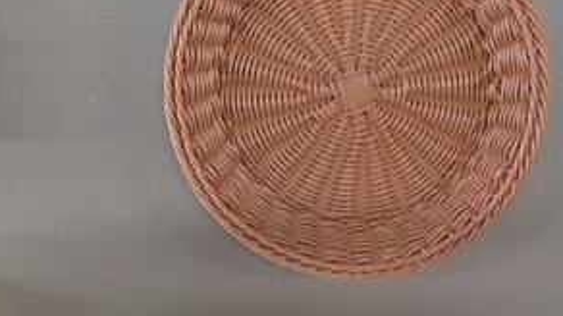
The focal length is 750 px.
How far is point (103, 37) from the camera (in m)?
0.60
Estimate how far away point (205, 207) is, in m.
0.59
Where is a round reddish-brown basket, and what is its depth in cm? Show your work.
Position in the image: (357, 51)
Endpoints: (166, 82), (548, 82)
Span in pixels = 548 − 166 = 382 px
Physical span ≈ 28.9 cm
Depth = focal length × physical span ÷ span in pixels = 750 × 28.9 ÷ 382 = 56.7 cm
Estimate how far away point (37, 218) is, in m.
0.64
